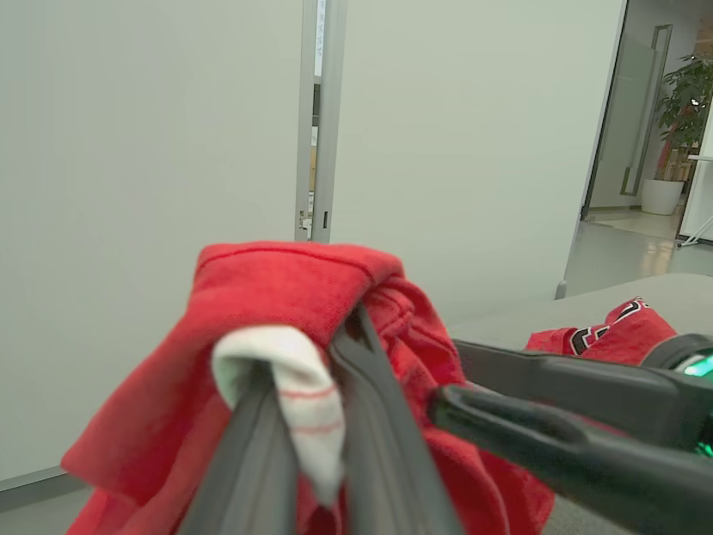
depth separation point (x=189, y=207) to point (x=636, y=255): 278 cm
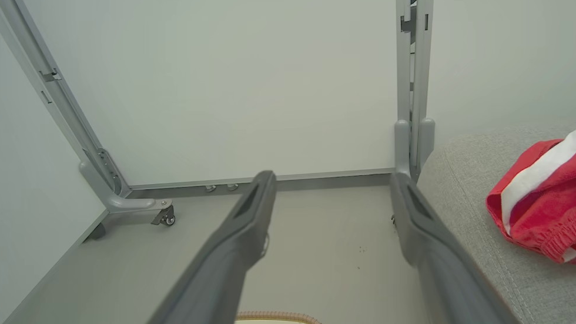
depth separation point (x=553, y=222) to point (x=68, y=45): 61 cm
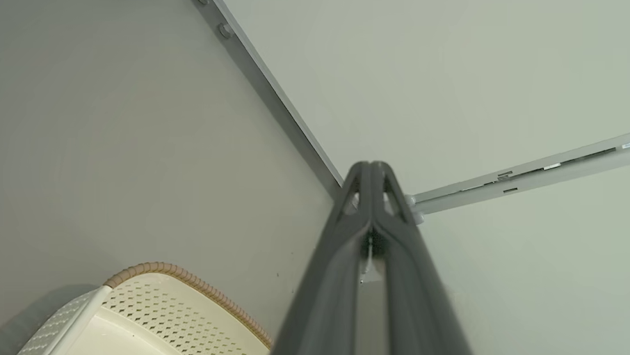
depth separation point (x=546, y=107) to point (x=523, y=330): 50 cm
